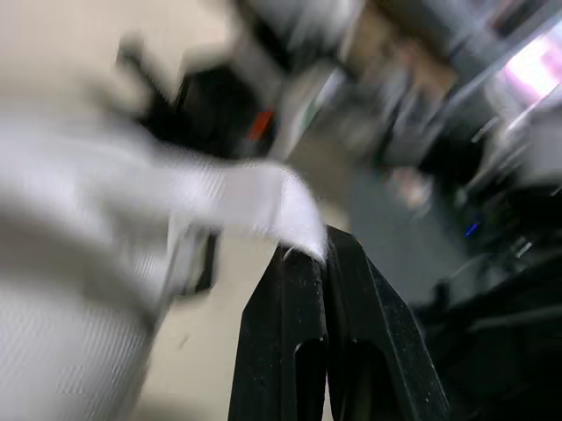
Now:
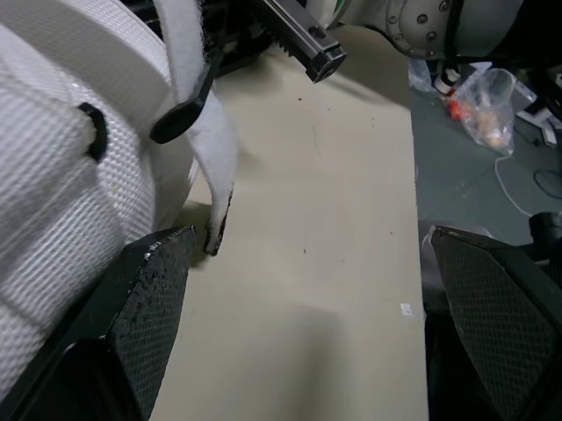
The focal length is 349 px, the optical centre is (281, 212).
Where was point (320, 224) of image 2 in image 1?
hidden
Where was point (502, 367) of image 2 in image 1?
on the gripper
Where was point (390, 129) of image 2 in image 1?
hidden
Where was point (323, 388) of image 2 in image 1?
out of view
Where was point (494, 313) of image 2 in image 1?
on the gripper
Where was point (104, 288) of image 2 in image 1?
on the gripper
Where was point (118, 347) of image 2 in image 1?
on the gripper
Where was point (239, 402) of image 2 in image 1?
out of view
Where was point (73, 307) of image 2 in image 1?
on the gripper
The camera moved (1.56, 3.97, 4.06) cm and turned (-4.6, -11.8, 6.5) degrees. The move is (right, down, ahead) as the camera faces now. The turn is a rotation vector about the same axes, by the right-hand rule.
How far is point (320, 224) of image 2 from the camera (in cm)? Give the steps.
Same point in image 1: hidden, so can't triangulate
Depth by eye ≈ 14.7 cm
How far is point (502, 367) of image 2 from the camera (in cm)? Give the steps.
Same point in image 1: it moves with the camera, so can't triangulate
Depth by eye ≈ 6.8 cm
